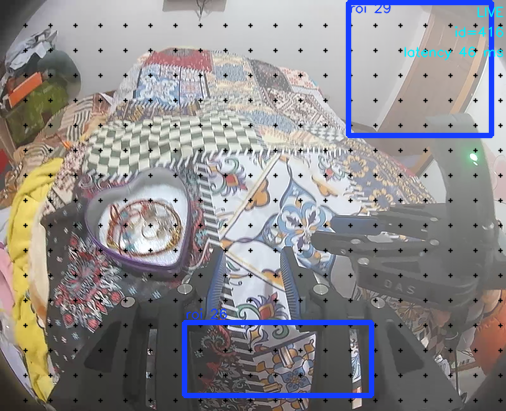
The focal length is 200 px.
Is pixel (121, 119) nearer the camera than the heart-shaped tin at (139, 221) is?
no
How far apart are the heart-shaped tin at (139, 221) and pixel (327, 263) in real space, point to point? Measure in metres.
0.185m
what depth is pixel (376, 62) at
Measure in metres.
1.209m
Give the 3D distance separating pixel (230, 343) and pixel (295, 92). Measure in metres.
0.732m
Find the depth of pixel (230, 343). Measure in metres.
0.120m
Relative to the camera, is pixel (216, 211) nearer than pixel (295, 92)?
yes
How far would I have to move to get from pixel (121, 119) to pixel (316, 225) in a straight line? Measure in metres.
0.422m
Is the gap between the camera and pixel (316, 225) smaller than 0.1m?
no
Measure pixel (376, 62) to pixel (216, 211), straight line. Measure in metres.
2.097m
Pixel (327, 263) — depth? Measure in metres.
0.186m
